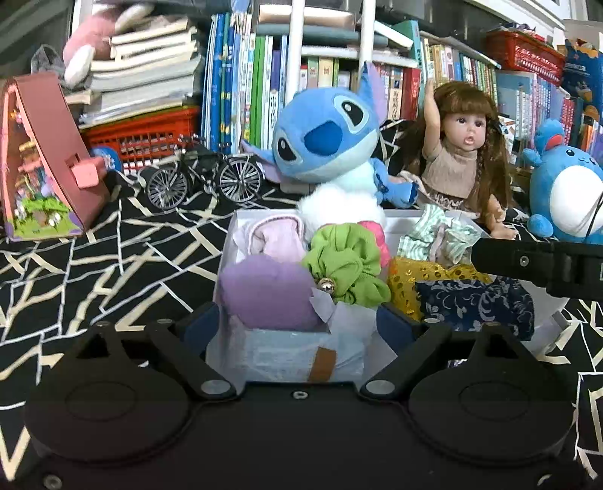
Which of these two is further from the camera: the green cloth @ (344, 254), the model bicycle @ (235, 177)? the model bicycle
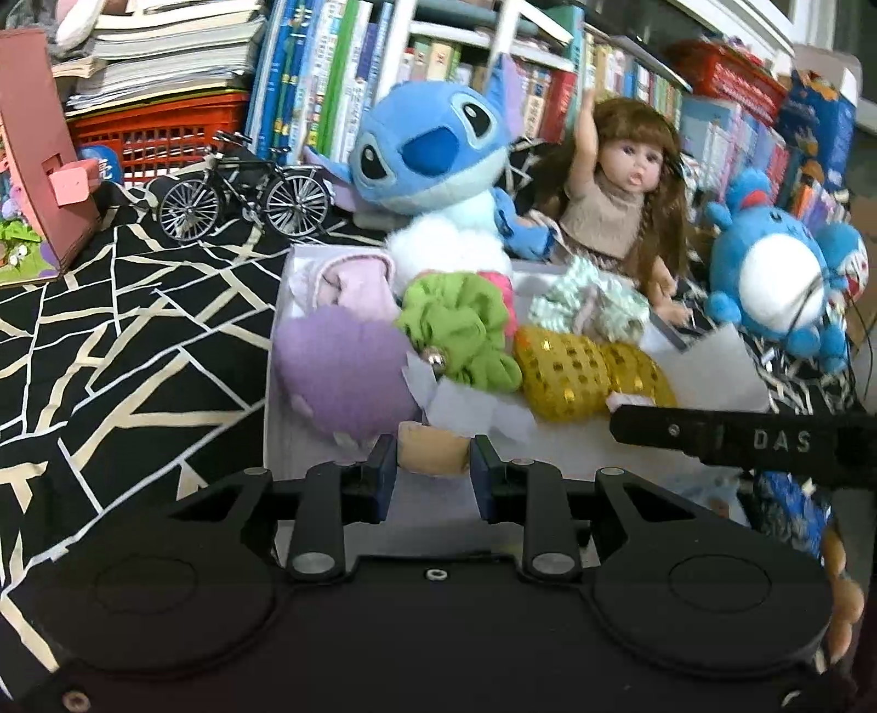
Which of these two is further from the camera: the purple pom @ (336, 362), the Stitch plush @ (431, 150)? the Stitch plush
